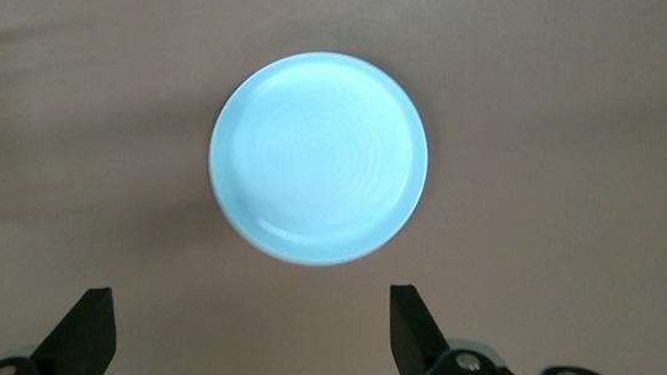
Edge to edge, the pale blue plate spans 7.3 inches.
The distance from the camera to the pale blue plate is 16.3 inches.
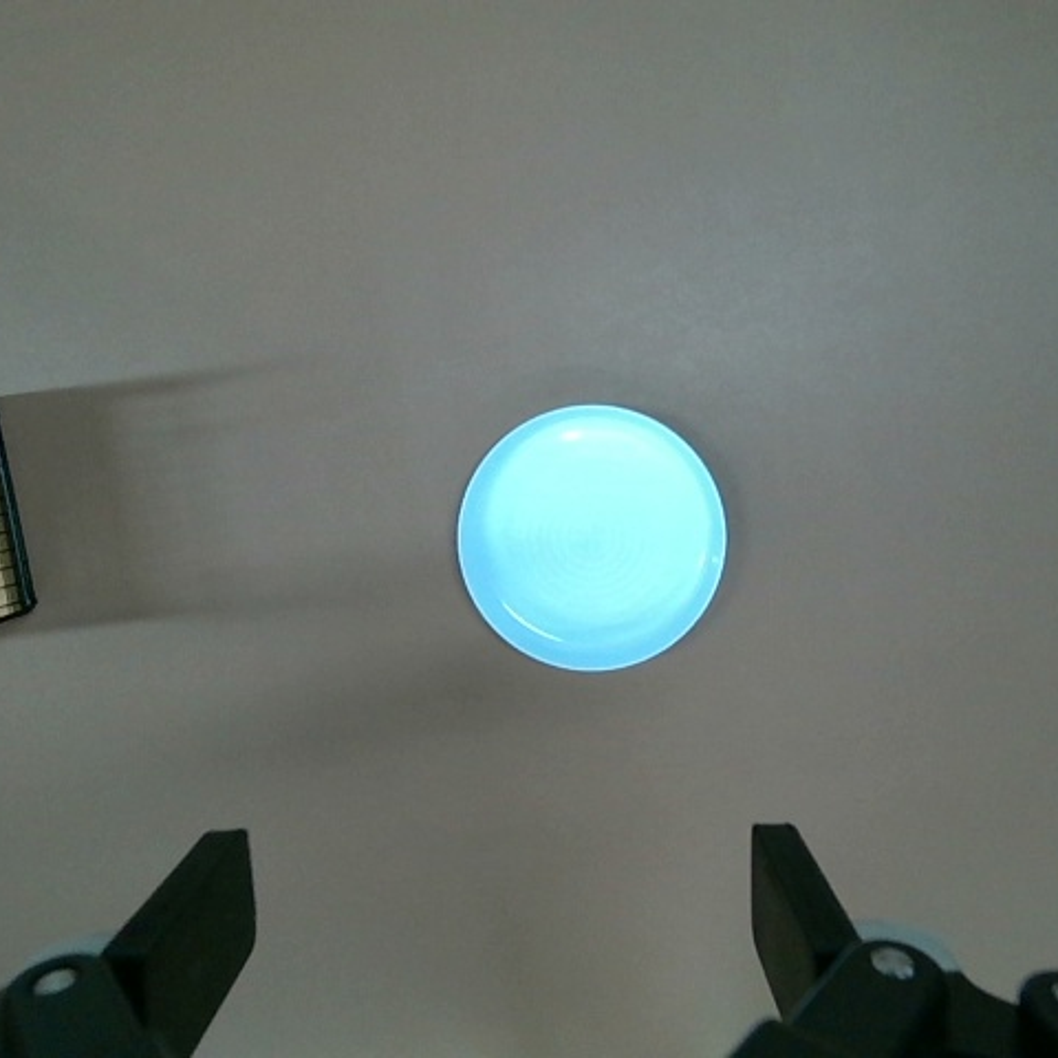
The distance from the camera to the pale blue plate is 23.6 inches.
